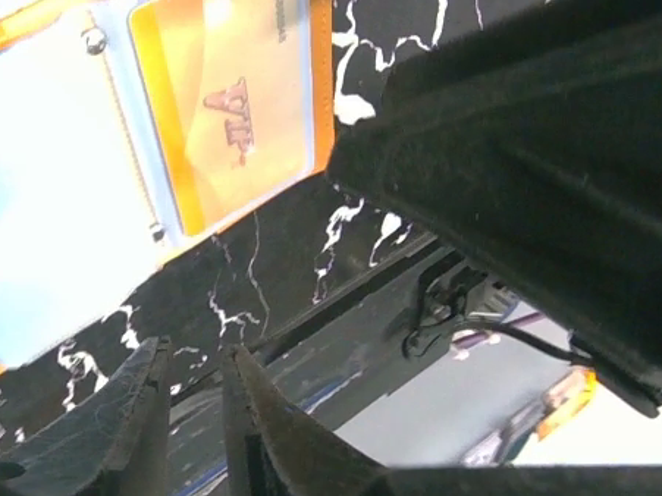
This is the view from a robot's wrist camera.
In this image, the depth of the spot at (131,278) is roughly 21.0 centimeters.
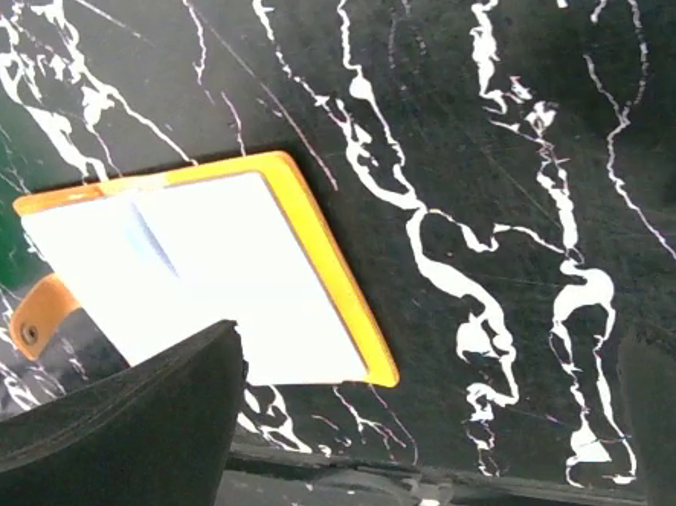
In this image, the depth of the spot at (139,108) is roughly 24.4 centimeters.
